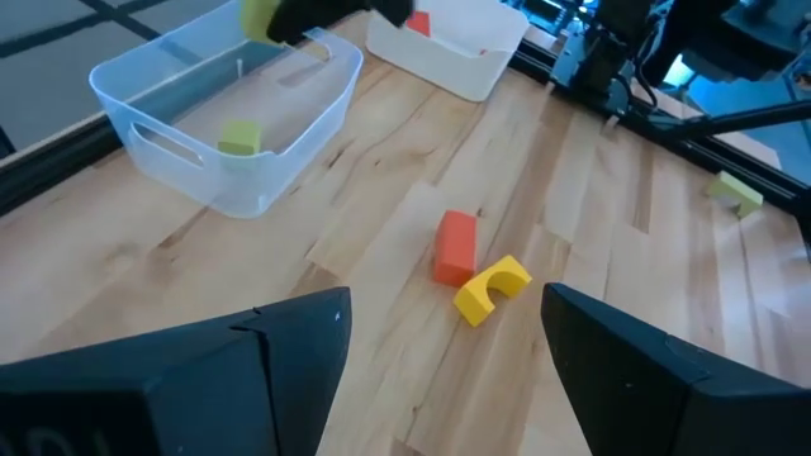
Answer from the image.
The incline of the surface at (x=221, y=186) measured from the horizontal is 83°.
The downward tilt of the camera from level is 50°.
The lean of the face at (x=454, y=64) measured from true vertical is 3°.
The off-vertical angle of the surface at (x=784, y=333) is 90°.
